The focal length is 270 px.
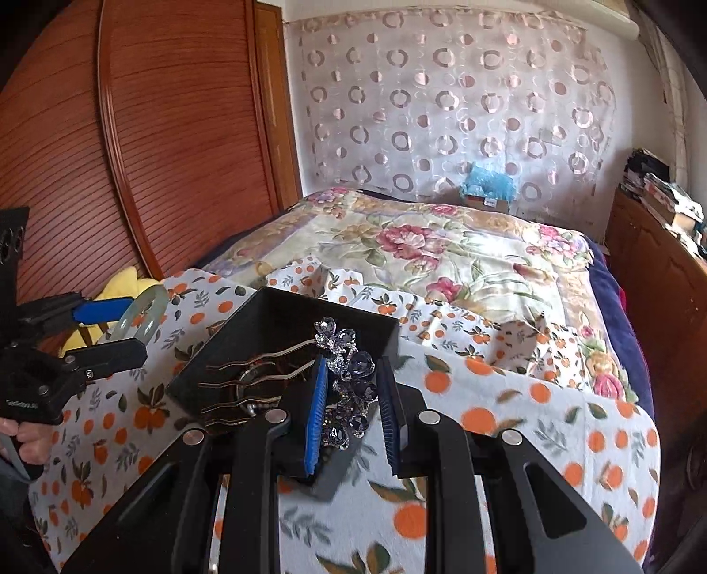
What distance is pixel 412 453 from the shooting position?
69mm

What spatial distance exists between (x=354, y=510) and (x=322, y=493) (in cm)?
3.9

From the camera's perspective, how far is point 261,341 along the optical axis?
0.236 meters

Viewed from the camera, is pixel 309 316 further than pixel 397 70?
No

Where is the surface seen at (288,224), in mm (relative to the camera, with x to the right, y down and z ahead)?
(-261, -299, 1066)

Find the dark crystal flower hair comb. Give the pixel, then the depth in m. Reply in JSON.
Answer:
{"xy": [353, 366], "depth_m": 0.124}

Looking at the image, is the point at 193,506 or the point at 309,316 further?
the point at 309,316

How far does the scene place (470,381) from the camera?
0.201 metres

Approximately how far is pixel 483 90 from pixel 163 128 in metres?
1.757

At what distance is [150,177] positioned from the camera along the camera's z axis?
0.648 metres

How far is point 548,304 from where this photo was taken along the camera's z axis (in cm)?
64.3

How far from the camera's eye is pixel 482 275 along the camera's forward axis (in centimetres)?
77.7

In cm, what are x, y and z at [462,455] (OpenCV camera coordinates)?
(3.0, 4.3, 6.1)

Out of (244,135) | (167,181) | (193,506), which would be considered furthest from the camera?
(244,135)

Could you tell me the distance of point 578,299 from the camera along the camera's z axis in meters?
0.647

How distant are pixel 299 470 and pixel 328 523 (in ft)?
0.372

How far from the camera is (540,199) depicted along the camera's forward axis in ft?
4.689

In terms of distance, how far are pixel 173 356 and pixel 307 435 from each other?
9.98 inches
